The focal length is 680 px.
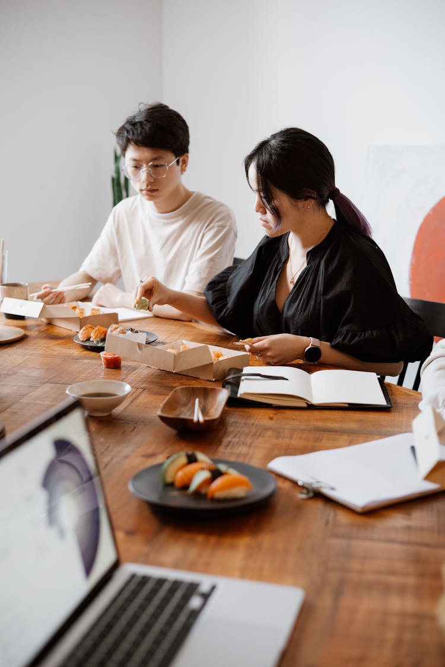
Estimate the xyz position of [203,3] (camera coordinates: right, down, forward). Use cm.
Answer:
(-13, -221, 453)

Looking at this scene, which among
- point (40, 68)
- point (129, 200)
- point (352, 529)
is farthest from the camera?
point (40, 68)

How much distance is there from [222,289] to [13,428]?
1.26 m

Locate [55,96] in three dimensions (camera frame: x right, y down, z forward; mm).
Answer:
(-1089, -1547, 4426)

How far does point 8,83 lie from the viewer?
166 inches

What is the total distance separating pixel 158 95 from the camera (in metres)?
4.91

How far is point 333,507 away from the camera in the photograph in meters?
1.10

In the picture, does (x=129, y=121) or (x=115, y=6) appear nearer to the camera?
(x=129, y=121)

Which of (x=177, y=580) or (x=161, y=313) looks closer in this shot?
(x=177, y=580)

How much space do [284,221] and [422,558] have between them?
4.64 feet

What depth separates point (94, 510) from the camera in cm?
85

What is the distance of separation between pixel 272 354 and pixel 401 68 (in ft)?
7.41

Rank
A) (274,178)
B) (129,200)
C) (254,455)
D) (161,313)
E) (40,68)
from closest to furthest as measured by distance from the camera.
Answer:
(254,455)
(274,178)
(161,313)
(129,200)
(40,68)

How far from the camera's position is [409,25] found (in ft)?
11.3

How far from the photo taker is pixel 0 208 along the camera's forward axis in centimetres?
433

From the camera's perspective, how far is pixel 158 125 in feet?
9.04

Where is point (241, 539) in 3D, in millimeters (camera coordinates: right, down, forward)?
(27, 300, 989)

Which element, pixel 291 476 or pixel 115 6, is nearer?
pixel 291 476

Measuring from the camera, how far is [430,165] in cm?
336

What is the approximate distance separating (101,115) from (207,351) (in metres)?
3.38

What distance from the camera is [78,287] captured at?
2705 mm

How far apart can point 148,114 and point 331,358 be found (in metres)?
1.36

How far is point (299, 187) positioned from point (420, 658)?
5.30 ft
